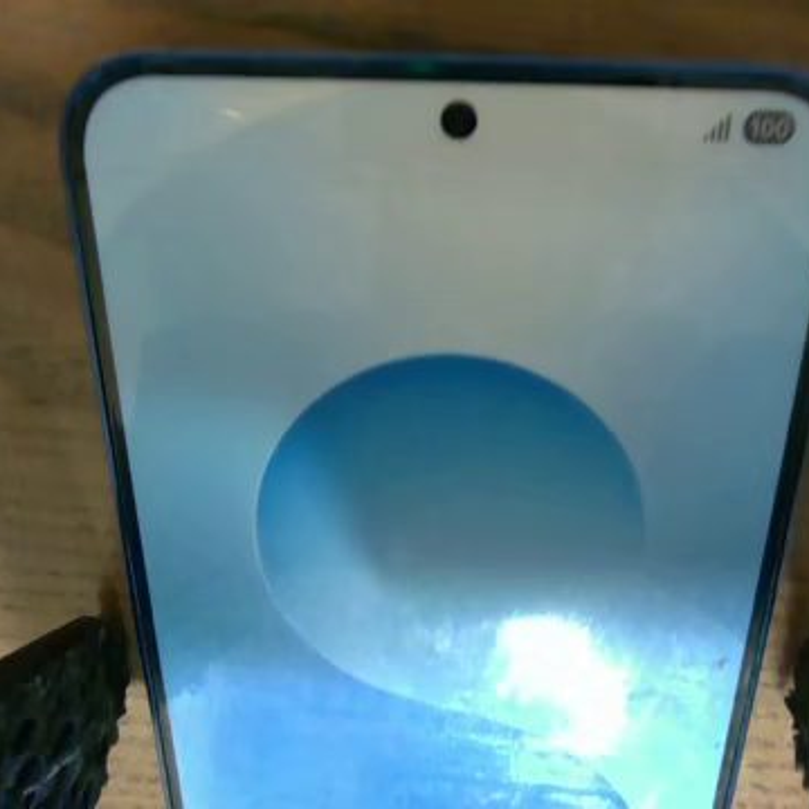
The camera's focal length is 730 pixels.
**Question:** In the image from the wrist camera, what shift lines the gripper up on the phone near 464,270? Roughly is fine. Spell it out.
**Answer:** right by zero centimetres, up by five centimetres

